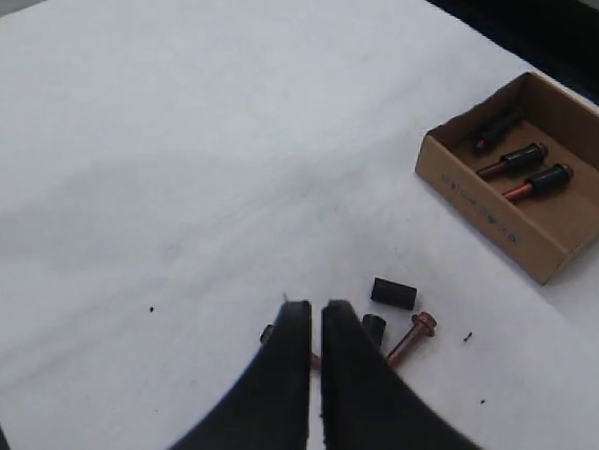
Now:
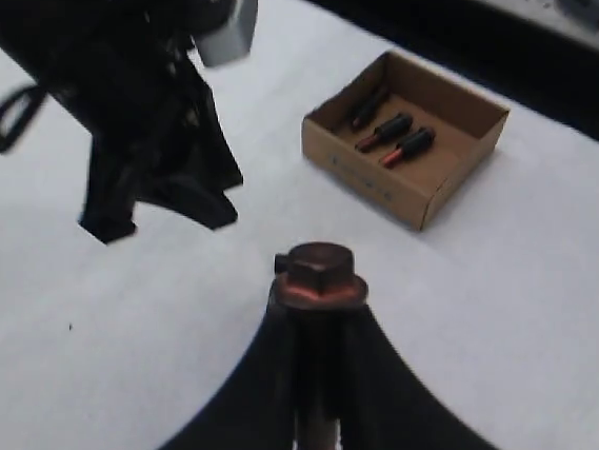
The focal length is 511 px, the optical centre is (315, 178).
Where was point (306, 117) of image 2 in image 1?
[429, 133]
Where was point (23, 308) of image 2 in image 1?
[106, 282]
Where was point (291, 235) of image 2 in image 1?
[393, 259]
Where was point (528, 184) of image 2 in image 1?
out of view
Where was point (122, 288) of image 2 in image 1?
[208, 281]
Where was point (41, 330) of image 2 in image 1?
[120, 310]
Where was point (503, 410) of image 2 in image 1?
out of view
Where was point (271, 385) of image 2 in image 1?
on the gripper
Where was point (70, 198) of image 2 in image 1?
[167, 174]
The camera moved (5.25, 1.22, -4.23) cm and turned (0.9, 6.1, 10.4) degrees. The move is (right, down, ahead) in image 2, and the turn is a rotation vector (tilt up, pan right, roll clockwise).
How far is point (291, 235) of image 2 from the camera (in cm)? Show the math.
In image 1: (393, 259)
Lens distortion: small
Corrected for the turn = (393, 259) rotated by (-0.9, -6.1, -10.4) degrees = (352, 256)
Parallax in x = 352 - 291 = 61 px
Pixels from centre = 352 - 315 = 37 px
Depth = (focal length * move right - pixels from centre * move ahead) / parallax = (511 * 5.25 - 37 * (-4.23)) / 61 = (2682.75 - (-156.51)) / 61 = 2839.26 / 61 = 46.5 cm
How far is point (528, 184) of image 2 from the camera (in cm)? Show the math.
In image 1: out of view, so can't triangulate
Estimated depth: about 50.0 cm
